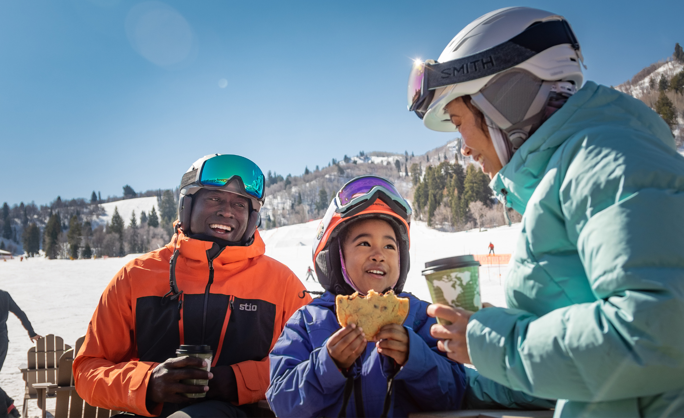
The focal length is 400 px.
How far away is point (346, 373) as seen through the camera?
2.04 metres

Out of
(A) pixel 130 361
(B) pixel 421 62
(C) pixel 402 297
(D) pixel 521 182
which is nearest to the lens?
(D) pixel 521 182

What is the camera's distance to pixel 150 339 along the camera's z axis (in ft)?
10.3

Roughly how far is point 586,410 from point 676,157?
80 cm

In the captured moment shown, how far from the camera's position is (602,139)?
3.83ft

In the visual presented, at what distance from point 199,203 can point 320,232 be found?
1.31 metres

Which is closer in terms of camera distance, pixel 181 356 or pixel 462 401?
pixel 462 401

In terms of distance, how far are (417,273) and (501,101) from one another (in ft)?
97.4

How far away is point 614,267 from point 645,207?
0.56 ft

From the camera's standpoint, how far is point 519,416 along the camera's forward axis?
149 centimetres

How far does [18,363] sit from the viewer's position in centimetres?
962

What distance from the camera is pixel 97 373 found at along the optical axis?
289 cm

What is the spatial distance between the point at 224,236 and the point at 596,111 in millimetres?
3014

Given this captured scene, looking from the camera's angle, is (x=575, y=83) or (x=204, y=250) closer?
(x=575, y=83)

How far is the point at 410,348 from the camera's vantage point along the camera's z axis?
192 cm

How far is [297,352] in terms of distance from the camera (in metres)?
2.30

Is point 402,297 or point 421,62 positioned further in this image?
point 402,297

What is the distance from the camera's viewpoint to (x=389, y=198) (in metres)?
2.96

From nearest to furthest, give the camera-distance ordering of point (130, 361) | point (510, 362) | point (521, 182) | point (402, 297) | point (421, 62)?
point (510, 362) < point (521, 182) < point (421, 62) < point (402, 297) < point (130, 361)

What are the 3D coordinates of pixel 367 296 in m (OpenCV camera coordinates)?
(0.13, 0.43, 1.95)

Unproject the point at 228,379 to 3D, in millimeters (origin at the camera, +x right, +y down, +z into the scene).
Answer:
(-845, 1273, 2957)

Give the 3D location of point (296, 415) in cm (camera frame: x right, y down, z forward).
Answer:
(-23, 106, 203)

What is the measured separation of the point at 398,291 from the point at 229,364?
4.86ft
